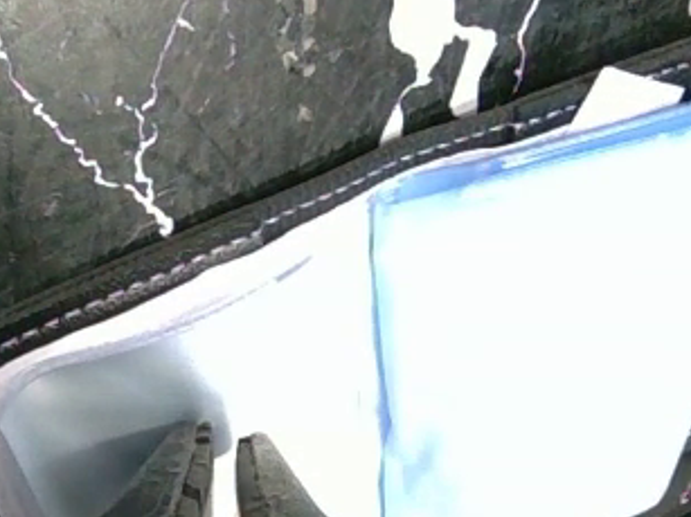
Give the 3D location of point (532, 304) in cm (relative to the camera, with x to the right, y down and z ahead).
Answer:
(3.0, 0.8, 16.7)

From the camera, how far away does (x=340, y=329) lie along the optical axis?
0.500 ft

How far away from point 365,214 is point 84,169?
45 mm

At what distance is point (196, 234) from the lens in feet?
0.42

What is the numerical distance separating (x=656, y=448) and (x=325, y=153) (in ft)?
0.37

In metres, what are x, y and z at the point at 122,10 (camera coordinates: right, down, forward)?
(-0.025, -0.027, 0.108)

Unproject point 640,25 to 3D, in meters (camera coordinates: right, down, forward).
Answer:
(0.047, -0.037, 0.166)

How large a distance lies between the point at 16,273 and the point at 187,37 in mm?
35

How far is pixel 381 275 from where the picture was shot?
5.87 inches

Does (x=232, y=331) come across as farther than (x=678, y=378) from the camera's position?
No

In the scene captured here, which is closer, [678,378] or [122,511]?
[122,511]

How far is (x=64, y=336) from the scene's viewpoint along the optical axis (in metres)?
0.12

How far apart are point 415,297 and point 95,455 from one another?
5.4 cm

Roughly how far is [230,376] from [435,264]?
3.6cm

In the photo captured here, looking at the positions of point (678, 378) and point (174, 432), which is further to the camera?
point (678, 378)

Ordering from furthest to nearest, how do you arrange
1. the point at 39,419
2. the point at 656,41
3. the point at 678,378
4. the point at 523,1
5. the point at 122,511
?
1. the point at 678,378
2. the point at 656,41
3. the point at 523,1
4. the point at 39,419
5. the point at 122,511

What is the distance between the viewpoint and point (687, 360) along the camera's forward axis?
0.641 feet

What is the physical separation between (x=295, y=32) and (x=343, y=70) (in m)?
0.01

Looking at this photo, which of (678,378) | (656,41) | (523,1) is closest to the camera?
(523,1)

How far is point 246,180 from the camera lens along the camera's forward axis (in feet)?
0.43

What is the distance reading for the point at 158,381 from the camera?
135 millimetres

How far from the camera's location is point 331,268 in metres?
0.14

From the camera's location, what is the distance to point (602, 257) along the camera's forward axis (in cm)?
16.9
